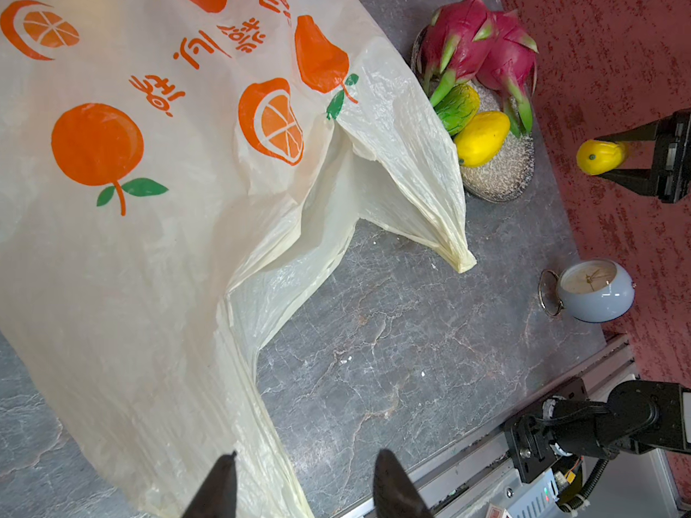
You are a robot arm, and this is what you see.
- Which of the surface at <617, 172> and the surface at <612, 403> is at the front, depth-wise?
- It looks like the surface at <612, 403> is nearer.
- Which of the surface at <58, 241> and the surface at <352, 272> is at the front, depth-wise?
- It looks like the surface at <58, 241> is nearer.
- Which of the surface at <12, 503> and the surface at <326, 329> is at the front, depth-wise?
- It looks like the surface at <12, 503> is nearer.
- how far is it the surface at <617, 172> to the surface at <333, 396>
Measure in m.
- Approximately 0.479 meters.
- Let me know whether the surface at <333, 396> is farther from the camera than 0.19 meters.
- Yes
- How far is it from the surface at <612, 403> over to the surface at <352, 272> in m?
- ~0.320 meters
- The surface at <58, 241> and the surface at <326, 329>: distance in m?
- Roughly 0.244 meters in a straight line.
